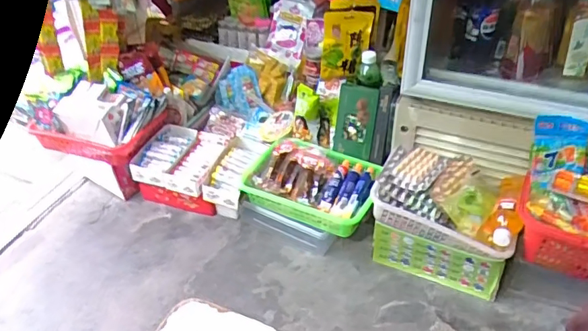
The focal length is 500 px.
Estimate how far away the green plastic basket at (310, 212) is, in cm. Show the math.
Opposite edges: (253, 163), (372, 206)
True size ≈ 27.0 cm
Apparent size = √((372 - 253)² + (206 - 163)²) = 127 px
Depth = focal length × true size / apparent size = 500 × 27.0 / 127 = 106.3 cm
